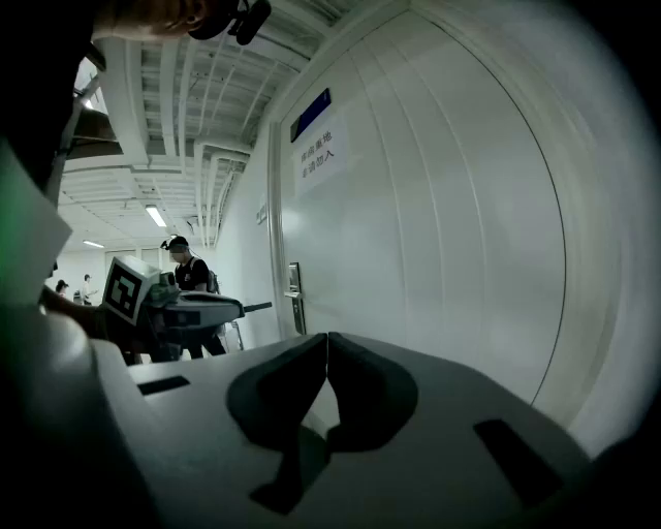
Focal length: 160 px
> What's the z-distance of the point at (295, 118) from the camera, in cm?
About 62.3 centimetres.
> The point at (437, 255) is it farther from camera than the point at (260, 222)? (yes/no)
No.
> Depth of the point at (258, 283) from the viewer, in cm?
About 107.6 centimetres.
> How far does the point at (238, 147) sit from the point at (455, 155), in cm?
About 162.5 centimetres.
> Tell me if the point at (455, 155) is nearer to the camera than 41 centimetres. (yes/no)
Yes.
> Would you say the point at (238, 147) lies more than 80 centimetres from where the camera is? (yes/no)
Yes.
